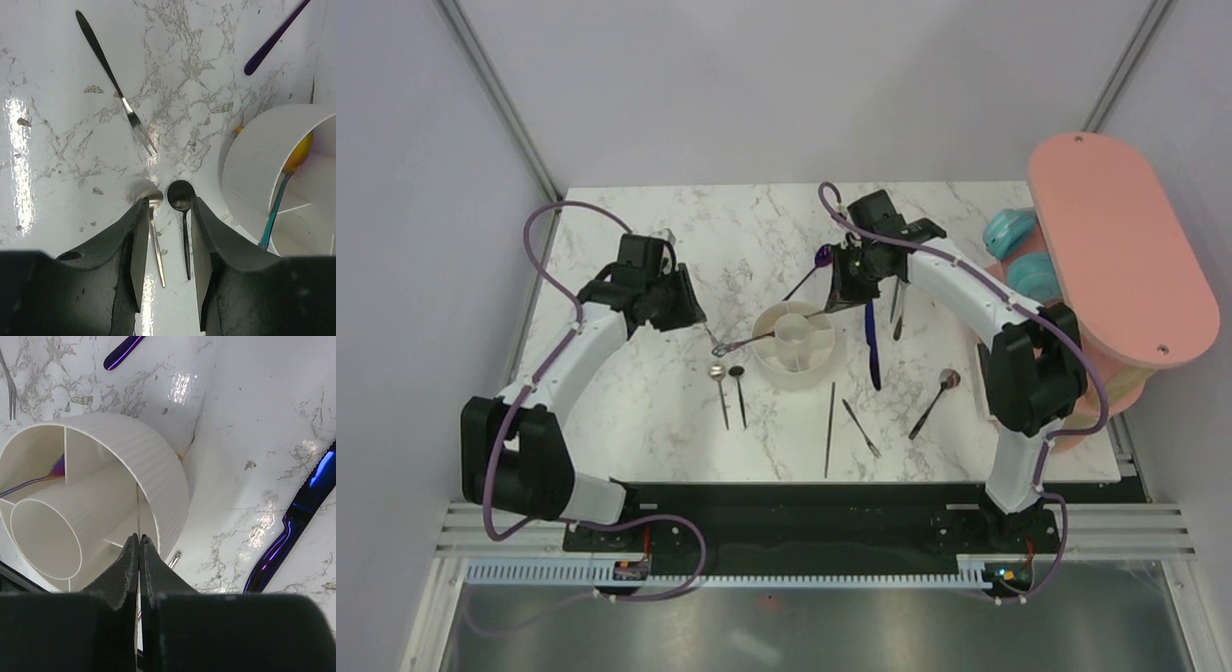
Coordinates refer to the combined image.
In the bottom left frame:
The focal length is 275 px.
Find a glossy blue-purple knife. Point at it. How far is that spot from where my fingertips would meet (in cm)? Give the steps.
Where the fingertips would meet: pixel (140, 543), depth ≈ 14.9 cm
Glossy blue-purple knife: pixel (299, 522), depth ≈ 22.0 cm
Ahead = object depth - fingertip depth = 22.0 - 14.9 = 7.1 cm
Right of the fingertips ≈ 12.8 cm
Down from the fingertips ≈ -0.6 cm
Total distance = √(ahead² + right² + down²) = √(7.1² + 12.8² + (-0.6)²) = 14.6 cm
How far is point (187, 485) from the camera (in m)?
0.254
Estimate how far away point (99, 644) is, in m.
0.037
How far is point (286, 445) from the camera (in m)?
0.206
